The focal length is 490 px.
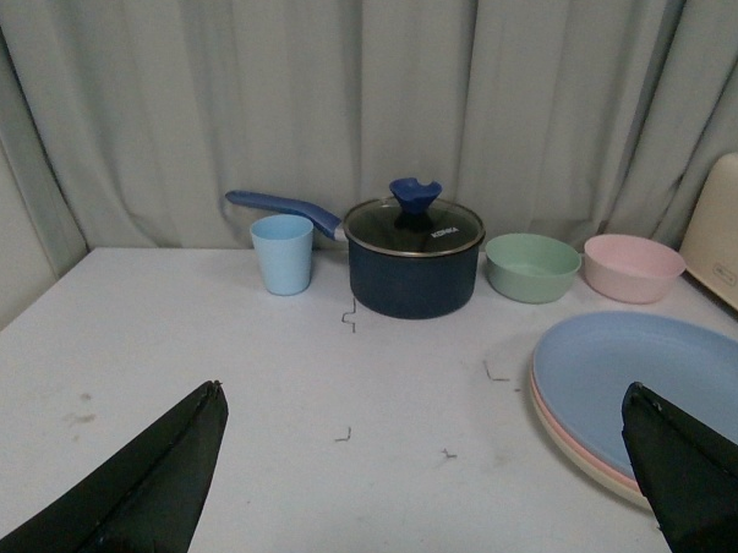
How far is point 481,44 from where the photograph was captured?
54.0 centimetres

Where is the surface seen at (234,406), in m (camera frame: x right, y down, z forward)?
(-0.125, 0.121, 0.451)

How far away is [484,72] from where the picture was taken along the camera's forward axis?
55.5 cm

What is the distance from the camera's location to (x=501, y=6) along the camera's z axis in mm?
517

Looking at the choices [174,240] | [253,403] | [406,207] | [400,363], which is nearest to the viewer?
[253,403]

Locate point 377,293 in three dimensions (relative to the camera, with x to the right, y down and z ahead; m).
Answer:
(0.010, 0.019, 0.565)

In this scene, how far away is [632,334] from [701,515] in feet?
1.572

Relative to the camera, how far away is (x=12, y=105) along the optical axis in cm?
57.3

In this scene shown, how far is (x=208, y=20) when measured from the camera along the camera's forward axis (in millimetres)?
544

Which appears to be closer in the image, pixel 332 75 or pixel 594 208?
pixel 332 75

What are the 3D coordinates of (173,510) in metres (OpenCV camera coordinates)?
(-0.032, 0.039, 0.079)

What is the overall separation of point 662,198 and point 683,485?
0.678 m

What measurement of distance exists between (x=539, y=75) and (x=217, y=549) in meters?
0.562

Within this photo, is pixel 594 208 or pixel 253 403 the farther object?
pixel 594 208

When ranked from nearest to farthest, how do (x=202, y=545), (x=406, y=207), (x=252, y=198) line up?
(x=202, y=545) < (x=406, y=207) < (x=252, y=198)

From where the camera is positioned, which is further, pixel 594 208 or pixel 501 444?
pixel 594 208

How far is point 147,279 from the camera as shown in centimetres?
65.1

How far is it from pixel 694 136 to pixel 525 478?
1.603 feet

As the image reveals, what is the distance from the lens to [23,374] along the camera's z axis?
491mm

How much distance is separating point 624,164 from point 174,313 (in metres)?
0.601

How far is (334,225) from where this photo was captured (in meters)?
0.615

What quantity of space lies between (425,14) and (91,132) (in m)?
0.427

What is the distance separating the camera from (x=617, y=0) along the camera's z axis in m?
0.526
